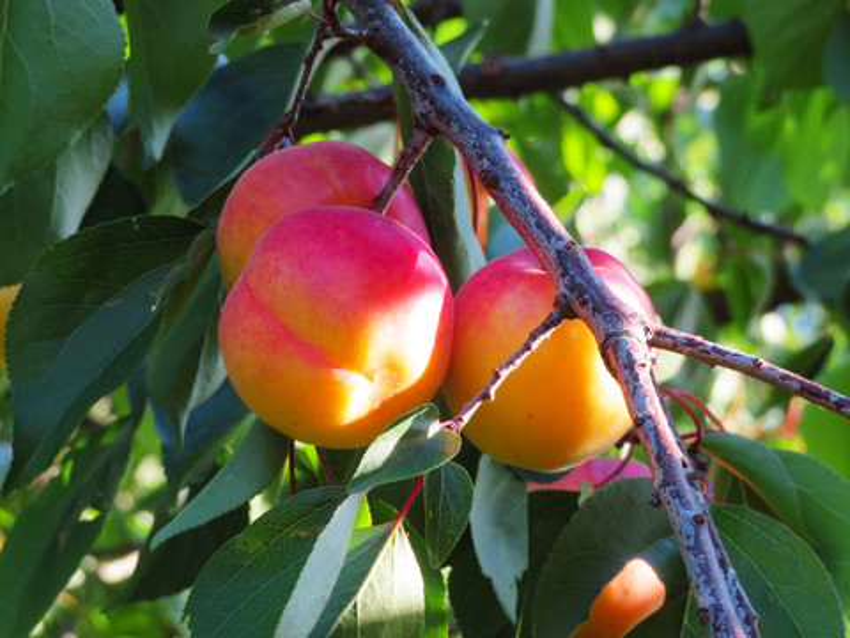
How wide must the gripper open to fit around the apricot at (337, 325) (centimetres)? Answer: 5
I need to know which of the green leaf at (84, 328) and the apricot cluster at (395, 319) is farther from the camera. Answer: green leaf
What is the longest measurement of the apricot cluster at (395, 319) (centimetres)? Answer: 9
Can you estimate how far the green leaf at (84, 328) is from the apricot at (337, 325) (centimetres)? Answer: 8
